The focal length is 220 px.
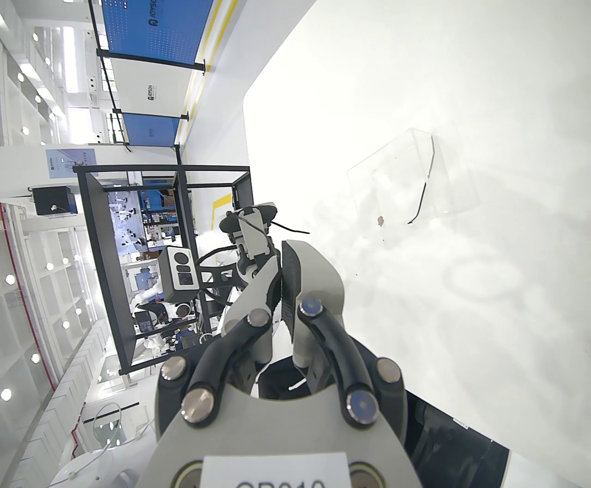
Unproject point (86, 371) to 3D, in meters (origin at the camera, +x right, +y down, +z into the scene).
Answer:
(-3.469, 2.249, 3.621)

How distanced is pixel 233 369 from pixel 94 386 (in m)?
5.527

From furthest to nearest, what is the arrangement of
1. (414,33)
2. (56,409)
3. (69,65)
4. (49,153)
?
(69,65) > (49,153) > (56,409) > (414,33)

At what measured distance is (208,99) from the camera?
8.789 ft

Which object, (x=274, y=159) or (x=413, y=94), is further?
(x=274, y=159)

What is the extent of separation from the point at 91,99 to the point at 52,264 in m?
3.074

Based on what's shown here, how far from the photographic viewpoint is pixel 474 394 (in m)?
0.229

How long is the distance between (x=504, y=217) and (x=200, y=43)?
10.201 ft

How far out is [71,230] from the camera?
4082 mm

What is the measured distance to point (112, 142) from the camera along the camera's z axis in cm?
390.2

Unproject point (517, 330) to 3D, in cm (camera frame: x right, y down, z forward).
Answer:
(21.7, 8.4, 19.2)

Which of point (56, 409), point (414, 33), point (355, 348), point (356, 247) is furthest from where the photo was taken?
point (56, 409)

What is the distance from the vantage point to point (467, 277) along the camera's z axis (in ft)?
0.740

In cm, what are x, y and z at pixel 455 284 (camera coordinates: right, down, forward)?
(18.5, 4.9, 23.7)

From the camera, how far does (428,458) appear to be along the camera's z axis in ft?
1.945

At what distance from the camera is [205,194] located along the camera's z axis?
331.3 cm

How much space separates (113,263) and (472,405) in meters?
1.094

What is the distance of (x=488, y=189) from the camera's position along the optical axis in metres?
0.198

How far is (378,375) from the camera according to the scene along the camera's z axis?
6.7cm

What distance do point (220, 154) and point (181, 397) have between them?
9.250ft

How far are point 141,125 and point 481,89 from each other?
448.5cm

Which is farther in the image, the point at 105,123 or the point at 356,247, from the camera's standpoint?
the point at 105,123

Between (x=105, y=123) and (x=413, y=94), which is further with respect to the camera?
(x=105, y=123)
